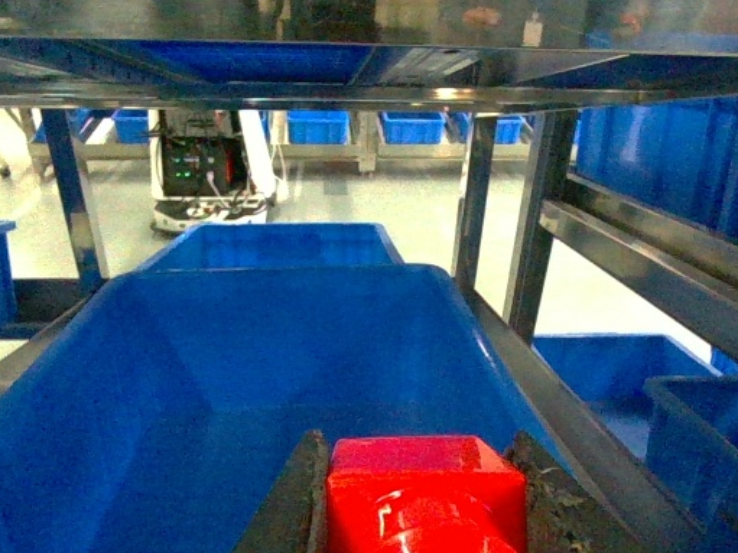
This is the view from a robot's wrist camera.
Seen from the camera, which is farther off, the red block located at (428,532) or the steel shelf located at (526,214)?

The steel shelf sits farther back.

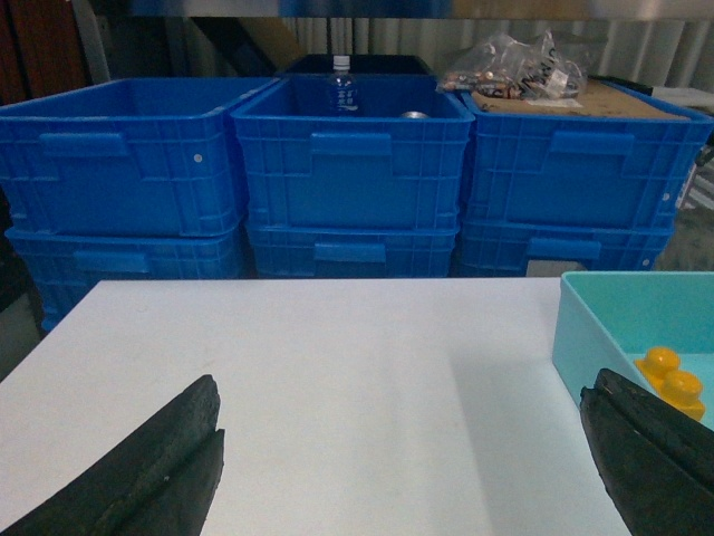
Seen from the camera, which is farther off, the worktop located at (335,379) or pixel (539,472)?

The worktop located at (335,379) sits farther back.

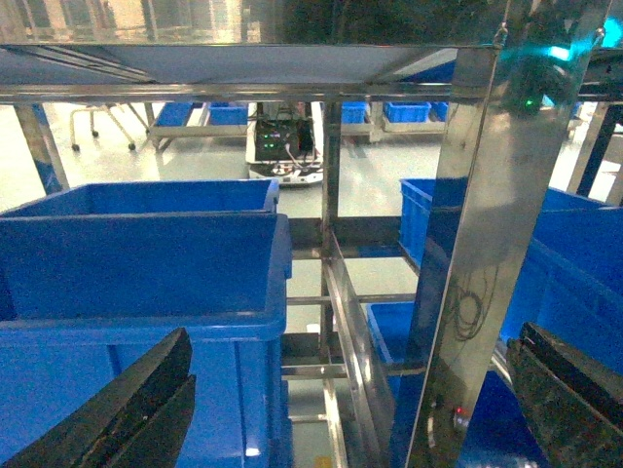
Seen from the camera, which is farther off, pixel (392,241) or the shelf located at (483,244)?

Pixel (392,241) sits farther back.

